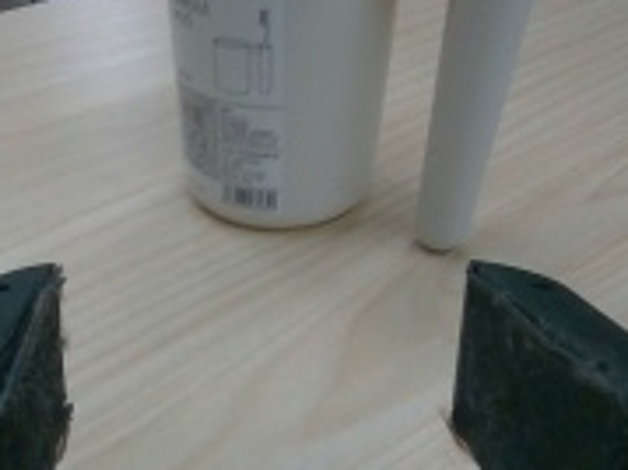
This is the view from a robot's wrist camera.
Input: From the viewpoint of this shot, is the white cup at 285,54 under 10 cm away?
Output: no
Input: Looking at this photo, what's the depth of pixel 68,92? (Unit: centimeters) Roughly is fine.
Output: The camera is 35 cm from pixel 68,92.
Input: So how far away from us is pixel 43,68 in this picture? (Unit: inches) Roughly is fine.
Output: About 15 in from the camera.
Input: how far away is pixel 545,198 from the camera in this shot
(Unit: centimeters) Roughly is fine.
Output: Roughly 29 cm from the viewpoint.
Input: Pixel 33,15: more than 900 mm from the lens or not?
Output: no
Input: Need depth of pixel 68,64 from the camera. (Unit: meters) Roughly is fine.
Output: That's 0.38 m.
